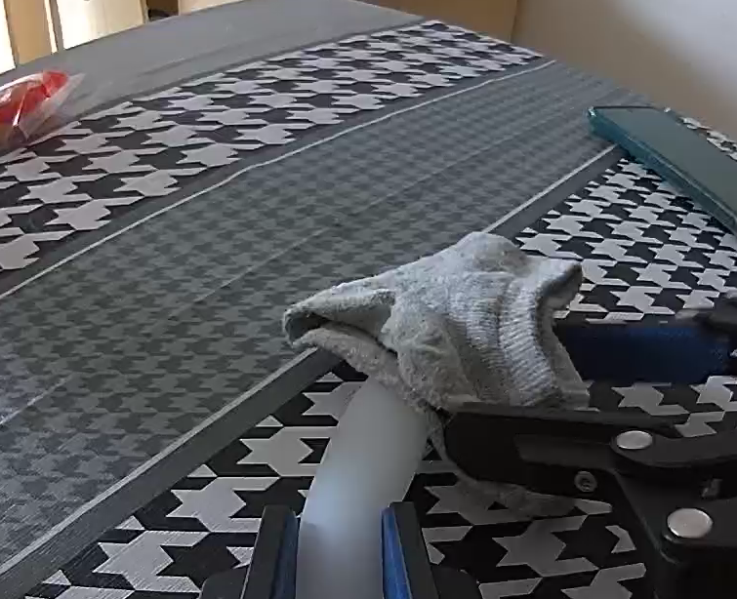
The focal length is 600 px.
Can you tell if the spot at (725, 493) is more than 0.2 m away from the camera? Nope
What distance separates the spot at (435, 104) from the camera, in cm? About 35.5 cm
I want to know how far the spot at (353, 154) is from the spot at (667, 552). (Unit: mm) About 249 mm
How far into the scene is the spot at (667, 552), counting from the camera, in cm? About 7.6 cm
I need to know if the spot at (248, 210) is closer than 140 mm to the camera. Nope
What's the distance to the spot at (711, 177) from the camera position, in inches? About 11.9 in
